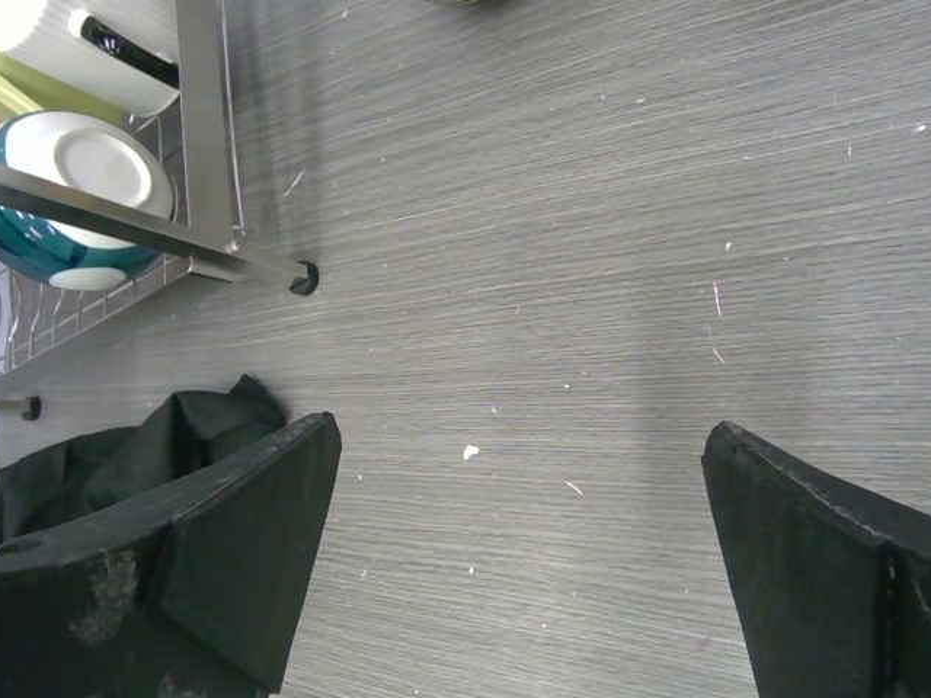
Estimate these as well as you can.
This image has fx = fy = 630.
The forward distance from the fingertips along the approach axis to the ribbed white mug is 30.8cm.
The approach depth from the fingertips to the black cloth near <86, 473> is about 13.4cm.
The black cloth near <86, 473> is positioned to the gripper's left.
